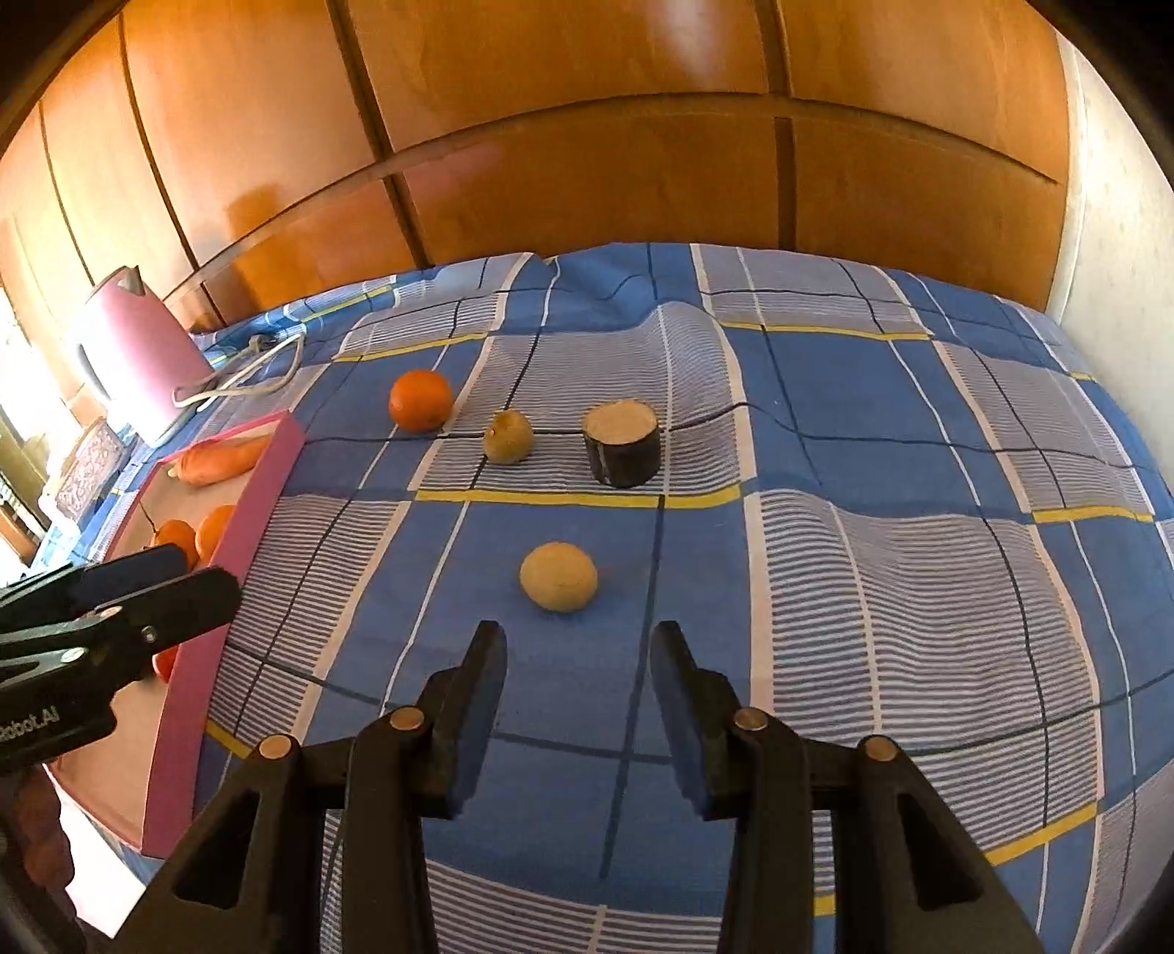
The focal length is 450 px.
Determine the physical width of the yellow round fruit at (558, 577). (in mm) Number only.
29
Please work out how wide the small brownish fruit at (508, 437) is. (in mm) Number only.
25
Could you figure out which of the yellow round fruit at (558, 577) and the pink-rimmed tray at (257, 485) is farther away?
pink-rimmed tray
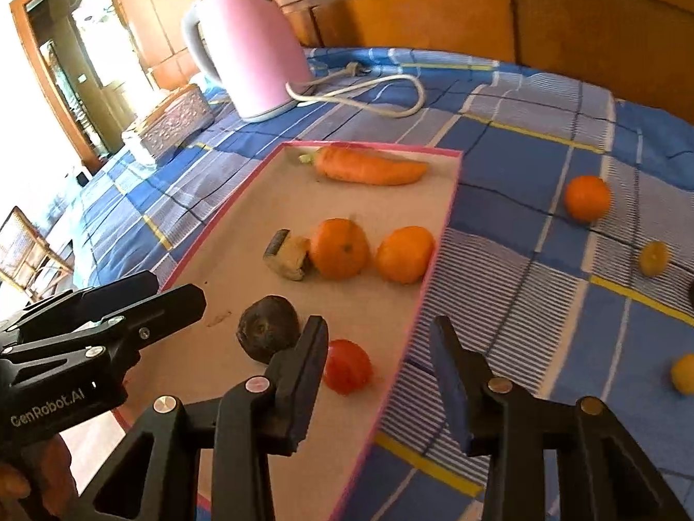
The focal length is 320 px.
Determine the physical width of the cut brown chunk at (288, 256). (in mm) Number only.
33
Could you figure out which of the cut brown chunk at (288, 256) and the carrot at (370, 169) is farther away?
carrot
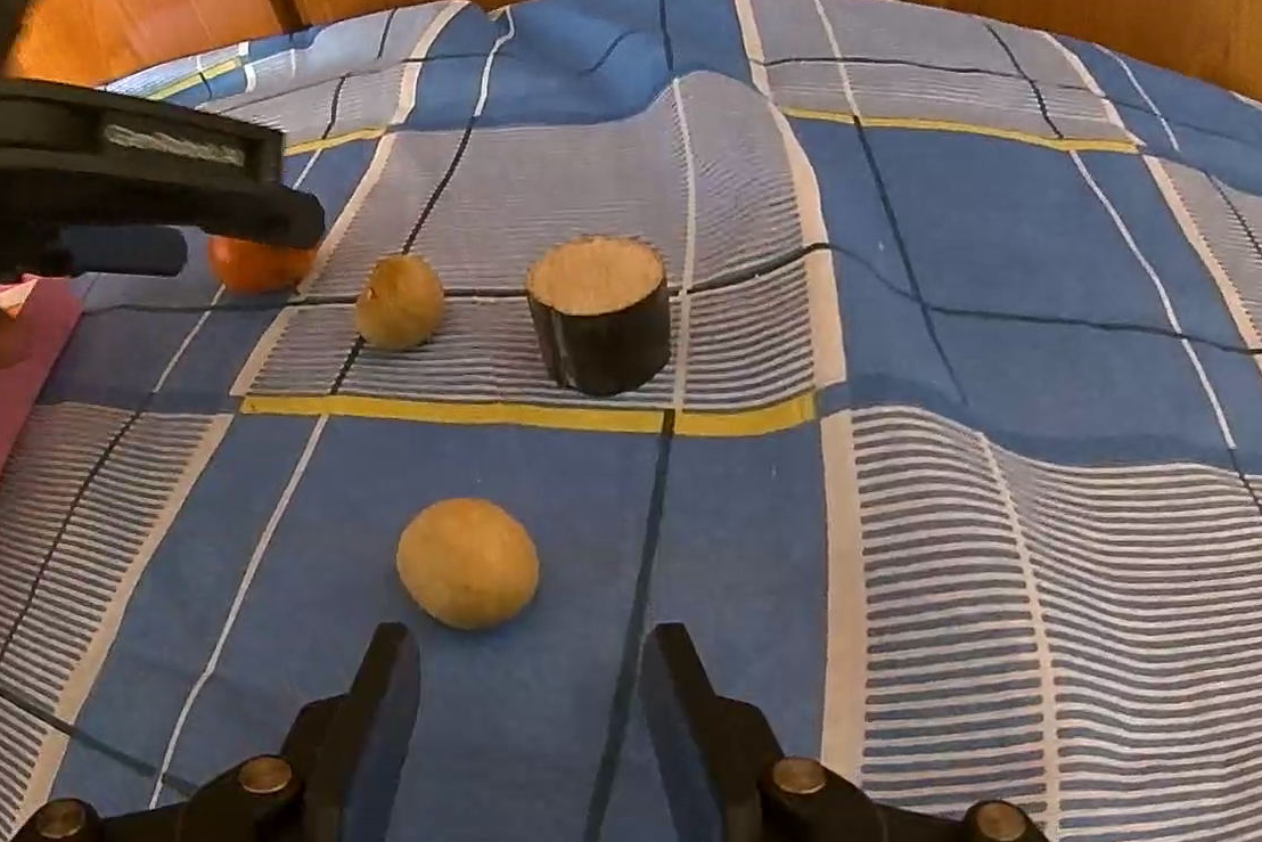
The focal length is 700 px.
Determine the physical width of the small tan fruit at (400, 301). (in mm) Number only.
26
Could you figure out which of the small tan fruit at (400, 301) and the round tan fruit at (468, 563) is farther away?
small tan fruit
